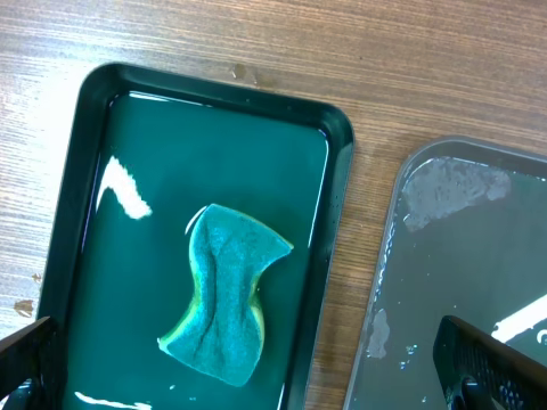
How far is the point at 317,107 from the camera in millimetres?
259

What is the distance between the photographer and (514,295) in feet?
0.995

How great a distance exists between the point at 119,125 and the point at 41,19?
0.342 feet

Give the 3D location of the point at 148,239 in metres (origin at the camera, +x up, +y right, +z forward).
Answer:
(-0.027, -0.096, 0.278)

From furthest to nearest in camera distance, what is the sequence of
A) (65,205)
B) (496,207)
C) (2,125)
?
(496,207), (2,125), (65,205)

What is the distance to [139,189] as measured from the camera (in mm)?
277

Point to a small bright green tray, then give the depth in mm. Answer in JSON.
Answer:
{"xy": [81, 183], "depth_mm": 260}

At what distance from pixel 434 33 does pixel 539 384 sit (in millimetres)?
300

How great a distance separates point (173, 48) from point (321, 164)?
0.146 metres

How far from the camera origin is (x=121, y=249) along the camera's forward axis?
0.276 metres

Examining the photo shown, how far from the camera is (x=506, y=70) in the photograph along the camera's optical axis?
30.5cm

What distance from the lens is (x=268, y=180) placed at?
11.22 inches

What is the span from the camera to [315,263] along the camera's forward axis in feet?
0.926

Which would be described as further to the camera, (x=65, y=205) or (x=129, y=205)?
(x=129, y=205)

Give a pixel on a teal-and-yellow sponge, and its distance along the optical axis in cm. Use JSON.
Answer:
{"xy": [222, 297], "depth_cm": 25.3}

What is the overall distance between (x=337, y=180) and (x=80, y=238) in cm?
19.5

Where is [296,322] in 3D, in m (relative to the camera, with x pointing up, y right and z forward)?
(-0.091, 0.018, 0.286)

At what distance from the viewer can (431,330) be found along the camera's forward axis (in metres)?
0.297

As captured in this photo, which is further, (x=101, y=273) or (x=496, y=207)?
(x=496, y=207)
